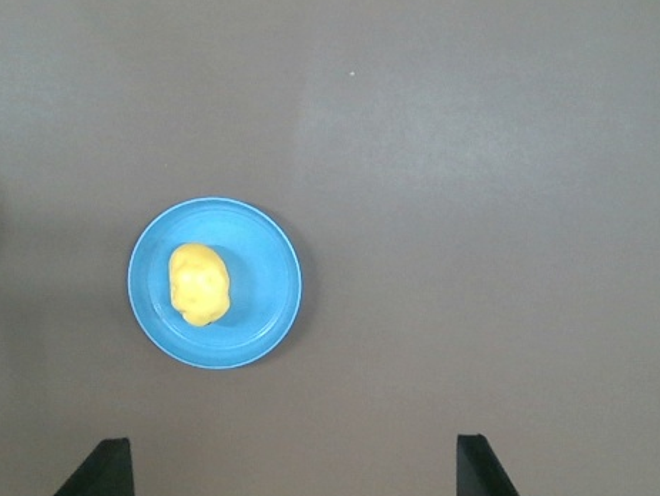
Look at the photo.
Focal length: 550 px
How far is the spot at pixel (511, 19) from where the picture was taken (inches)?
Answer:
~23.8 in.
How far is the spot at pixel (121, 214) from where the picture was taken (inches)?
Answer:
~25.0 in.
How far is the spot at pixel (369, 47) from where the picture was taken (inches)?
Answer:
~24.0 in.
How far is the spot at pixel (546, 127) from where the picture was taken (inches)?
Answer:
~24.3 in.
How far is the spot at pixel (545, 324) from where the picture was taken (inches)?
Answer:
~25.3 in.
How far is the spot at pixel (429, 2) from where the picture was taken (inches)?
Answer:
~23.7 in.
